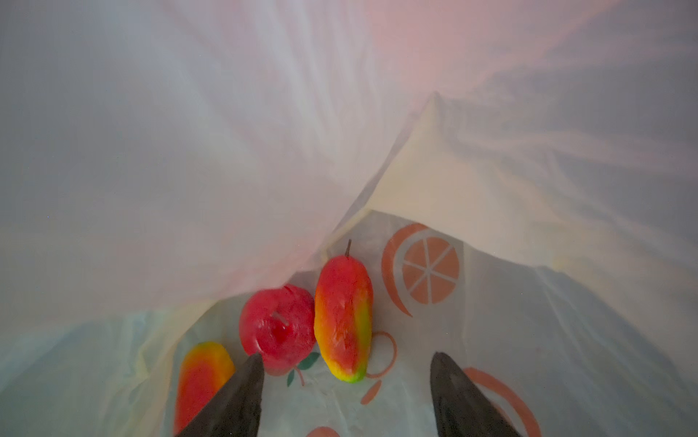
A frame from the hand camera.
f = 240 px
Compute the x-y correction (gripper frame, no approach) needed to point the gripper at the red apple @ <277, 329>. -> left by 55 millimetres / down by 70 millimetres
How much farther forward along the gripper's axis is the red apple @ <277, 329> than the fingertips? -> about 77 millimetres
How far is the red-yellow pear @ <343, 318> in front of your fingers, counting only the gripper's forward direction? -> about 70 millimetres
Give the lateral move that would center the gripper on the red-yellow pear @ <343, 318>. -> left by 3 millimetres
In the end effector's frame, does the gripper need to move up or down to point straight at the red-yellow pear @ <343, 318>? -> down
